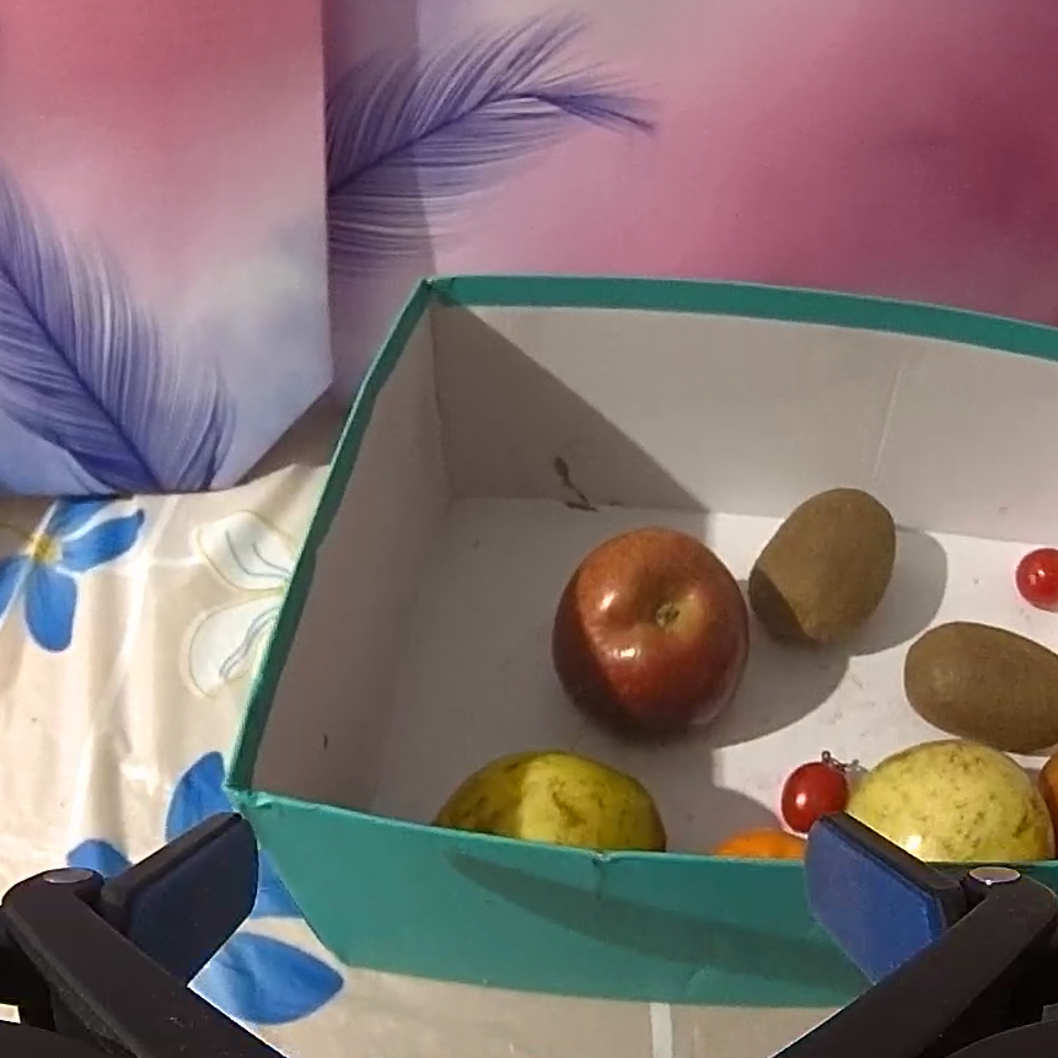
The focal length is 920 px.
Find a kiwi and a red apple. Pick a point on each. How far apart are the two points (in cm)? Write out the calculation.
Kiwi: pixel (821, 573), depth ~ 30.7 cm
Red apple: pixel (650, 628), depth ~ 27.8 cm
Difference in the image plane ~ 6.7 cm
Depth difference = 30.7 - 27.8 = 2.9 cm
Total distance = sqrt(difference in the image plane**2 + depth difference**2) = sqrt(6.7**2 + 2.9**2) = 7.3 cm
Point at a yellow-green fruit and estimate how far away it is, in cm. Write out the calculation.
Position in the image: (569, 800)
Edges: (459, 785), (658, 811)
Span in the image = sqrt((658 - 459)**2 + (811 - 785)**2) = 201 px
Physical span ~ 5.4 cm
Distance from the camera = focal length * physical span / span in the image = 920 * 5.4 / 201 = 24.7 cm
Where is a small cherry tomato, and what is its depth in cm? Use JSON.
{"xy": [1047, 579], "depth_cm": 32.8}
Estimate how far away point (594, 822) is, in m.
0.23
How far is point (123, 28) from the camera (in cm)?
27.0
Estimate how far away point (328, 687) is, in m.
0.25
